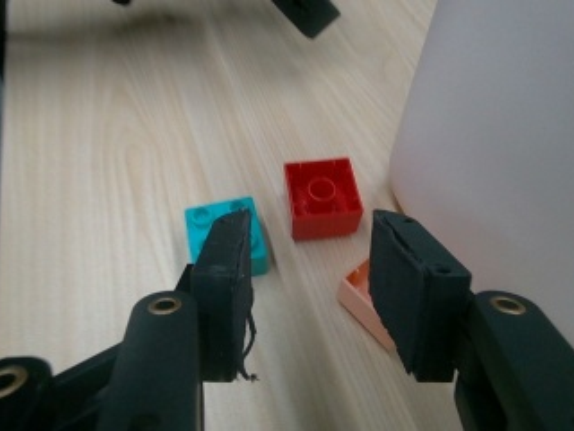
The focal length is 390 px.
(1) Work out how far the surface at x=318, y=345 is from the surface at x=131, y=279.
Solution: About 3.5 in.
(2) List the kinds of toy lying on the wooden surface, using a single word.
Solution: Bricks
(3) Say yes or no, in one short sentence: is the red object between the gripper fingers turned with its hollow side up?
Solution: Yes, its hollow side is facing up.
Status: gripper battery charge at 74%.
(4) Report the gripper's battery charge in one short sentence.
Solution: The gripper's battery charge is 74%.
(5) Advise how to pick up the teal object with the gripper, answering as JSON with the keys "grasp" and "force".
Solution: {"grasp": "close the fingers on two opposite sides", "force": "gentle but firm"}
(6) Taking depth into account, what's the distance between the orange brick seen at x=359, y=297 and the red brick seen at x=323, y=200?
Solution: About 1.9 in, straight-line.
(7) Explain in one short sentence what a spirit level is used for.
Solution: A spirit level is used to check whether a surface is perfectly horizontal or vertical.
